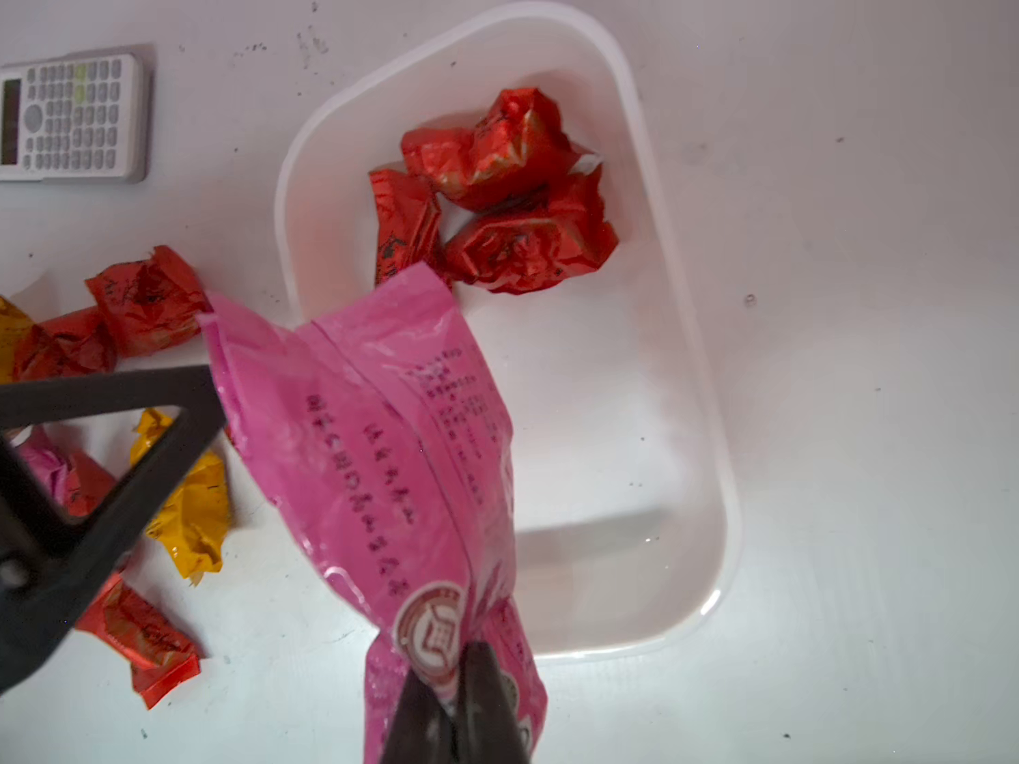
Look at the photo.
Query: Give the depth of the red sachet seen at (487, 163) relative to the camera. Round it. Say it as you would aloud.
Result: Twenty-two centimetres
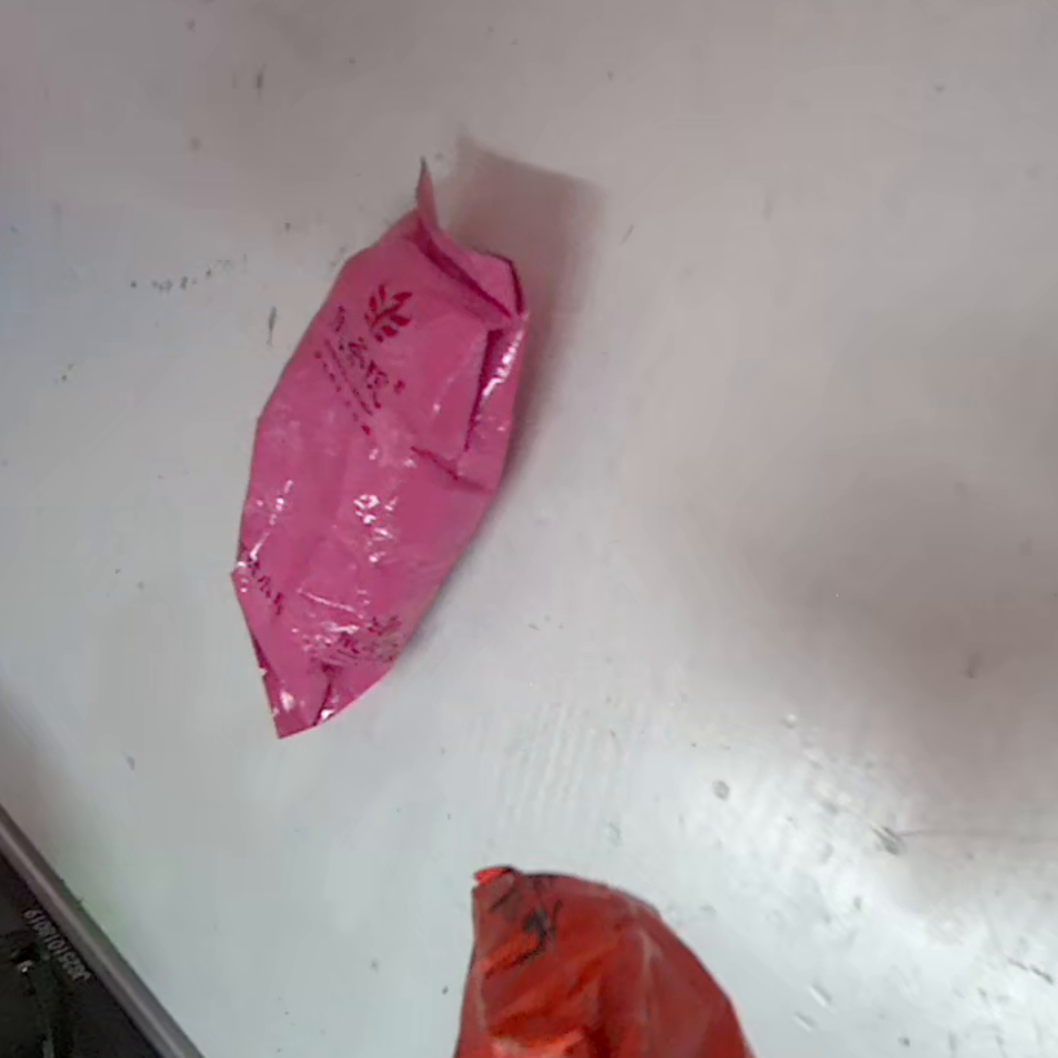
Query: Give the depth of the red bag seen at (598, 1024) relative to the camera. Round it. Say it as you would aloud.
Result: Ten centimetres
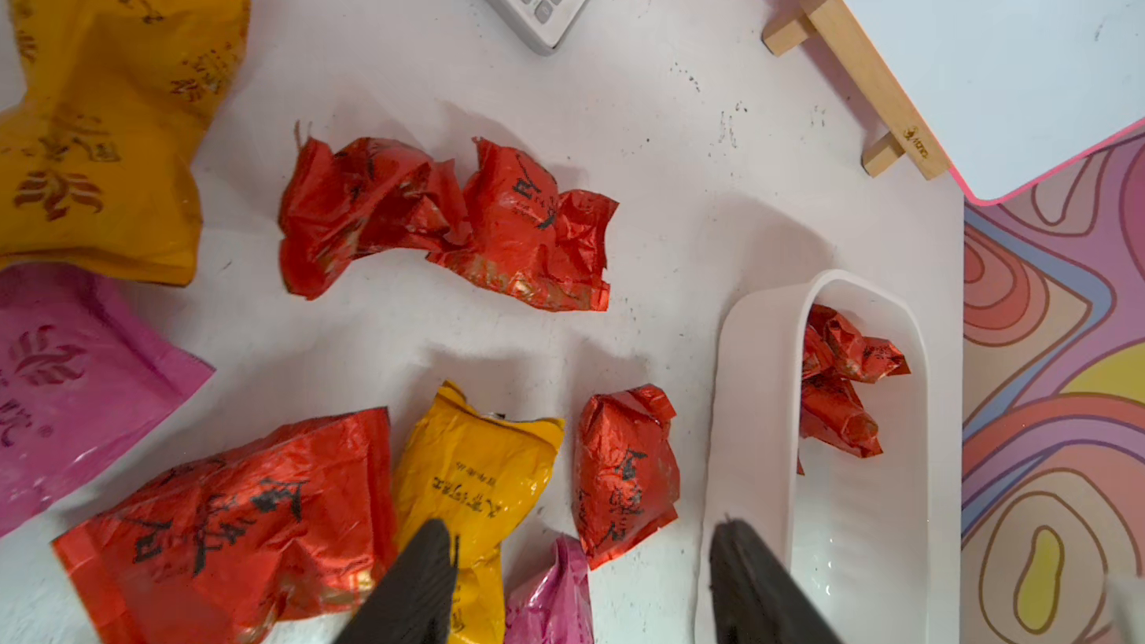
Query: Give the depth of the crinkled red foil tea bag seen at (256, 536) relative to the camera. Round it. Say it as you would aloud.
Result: Fifteen centimetres
